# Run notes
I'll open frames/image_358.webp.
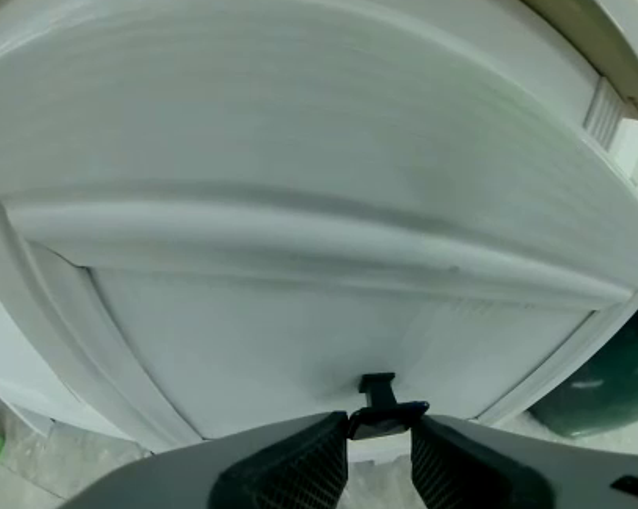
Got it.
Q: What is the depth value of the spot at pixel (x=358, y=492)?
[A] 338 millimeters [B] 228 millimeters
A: A
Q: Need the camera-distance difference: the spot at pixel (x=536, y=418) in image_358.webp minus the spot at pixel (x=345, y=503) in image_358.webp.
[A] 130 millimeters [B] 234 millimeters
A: A
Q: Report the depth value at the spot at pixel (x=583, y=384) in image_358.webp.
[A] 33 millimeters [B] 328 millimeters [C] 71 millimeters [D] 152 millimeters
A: B
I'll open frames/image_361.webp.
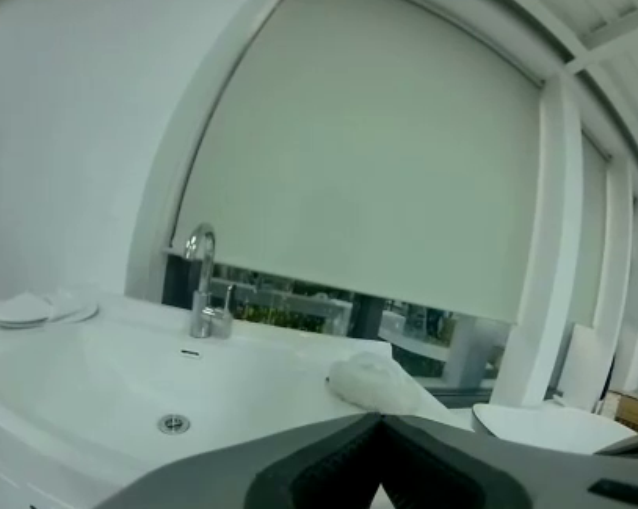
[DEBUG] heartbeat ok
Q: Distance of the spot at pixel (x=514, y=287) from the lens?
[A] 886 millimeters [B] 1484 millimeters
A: A
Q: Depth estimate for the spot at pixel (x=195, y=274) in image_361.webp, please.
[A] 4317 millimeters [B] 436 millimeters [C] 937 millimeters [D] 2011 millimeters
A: C
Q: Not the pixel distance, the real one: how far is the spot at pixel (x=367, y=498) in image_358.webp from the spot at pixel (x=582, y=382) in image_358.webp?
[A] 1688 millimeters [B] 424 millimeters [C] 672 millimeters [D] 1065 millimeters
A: C
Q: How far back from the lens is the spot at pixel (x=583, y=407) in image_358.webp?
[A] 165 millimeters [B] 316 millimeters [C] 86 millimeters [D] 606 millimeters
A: B
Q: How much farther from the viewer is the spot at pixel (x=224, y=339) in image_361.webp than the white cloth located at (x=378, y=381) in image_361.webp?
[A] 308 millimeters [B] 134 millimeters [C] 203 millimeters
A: C
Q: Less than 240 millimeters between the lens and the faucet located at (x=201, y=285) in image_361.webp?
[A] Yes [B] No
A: B
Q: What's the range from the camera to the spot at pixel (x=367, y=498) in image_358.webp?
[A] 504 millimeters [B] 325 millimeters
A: B
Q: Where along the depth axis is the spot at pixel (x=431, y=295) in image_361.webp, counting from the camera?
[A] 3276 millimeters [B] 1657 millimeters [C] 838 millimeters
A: C
